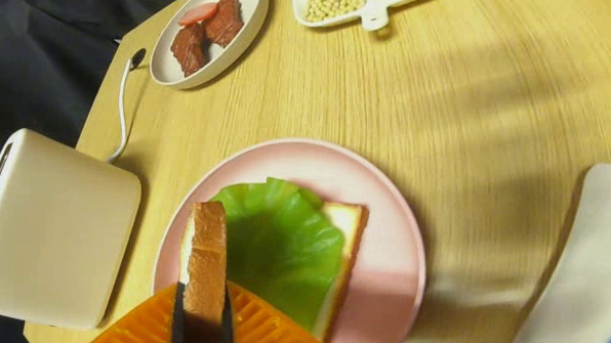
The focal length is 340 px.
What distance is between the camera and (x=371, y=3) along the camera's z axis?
261 mm

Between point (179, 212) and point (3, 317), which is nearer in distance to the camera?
point (179, 212)

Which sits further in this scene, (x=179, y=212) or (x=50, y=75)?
(x=50, y=75)

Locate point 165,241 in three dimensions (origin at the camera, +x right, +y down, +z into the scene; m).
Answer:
(-0.113, 0.069, 0.258)

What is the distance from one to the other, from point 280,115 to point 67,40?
957 millimetres

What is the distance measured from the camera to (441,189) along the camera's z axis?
0.637 ft

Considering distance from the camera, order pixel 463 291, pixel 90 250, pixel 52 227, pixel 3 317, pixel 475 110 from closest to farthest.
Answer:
1. pixel 463 291
2. pixel 475 110
3. pixel 52 227
4. pixel 90 250
5. pixel 3 317

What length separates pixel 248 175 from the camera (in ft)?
0.846

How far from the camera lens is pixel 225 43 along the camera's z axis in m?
0.350

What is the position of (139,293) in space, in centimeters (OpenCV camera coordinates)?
(-15.6, 14.5, 28.9)

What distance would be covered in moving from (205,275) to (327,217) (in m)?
0.090

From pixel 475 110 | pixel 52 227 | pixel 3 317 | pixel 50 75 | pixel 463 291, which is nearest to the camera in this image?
pixel 463 291

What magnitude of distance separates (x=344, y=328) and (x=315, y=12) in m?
0.305

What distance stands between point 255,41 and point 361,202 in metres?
0.256

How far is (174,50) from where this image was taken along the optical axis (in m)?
0.424

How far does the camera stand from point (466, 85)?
207 mm

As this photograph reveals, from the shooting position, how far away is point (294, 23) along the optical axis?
1.089 feet

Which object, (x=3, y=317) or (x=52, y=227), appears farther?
(x=3, y=317)

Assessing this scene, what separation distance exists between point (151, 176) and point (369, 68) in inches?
10.75

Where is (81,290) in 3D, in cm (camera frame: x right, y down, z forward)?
(-21.4, 14.7, 26.7)

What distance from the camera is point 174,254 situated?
25.9cm

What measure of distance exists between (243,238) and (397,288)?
101mm

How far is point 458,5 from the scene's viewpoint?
0.227m
